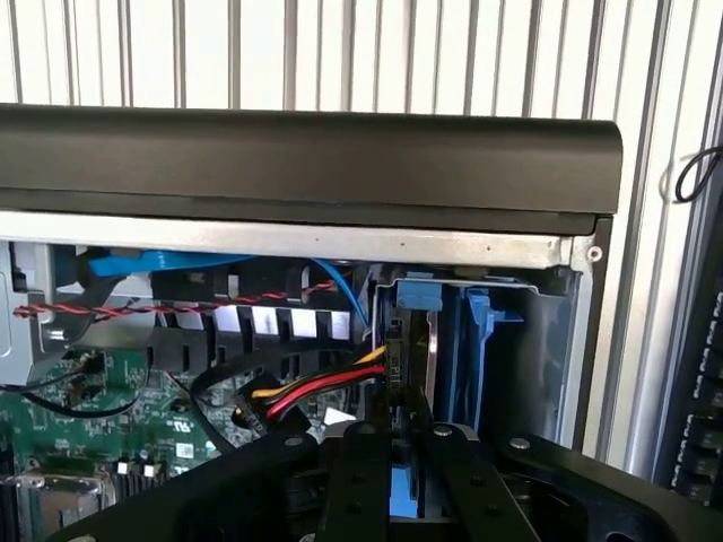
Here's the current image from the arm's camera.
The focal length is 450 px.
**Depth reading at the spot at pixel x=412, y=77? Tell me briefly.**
Looks like 30.3 centimeters.

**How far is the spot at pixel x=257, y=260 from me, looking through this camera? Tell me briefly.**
Approximately 22.2 centimeters.

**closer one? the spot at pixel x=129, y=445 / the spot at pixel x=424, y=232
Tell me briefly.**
Closer: the spot at pixel x=424, y=232

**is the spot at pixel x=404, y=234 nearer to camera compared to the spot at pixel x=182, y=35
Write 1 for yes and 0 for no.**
1

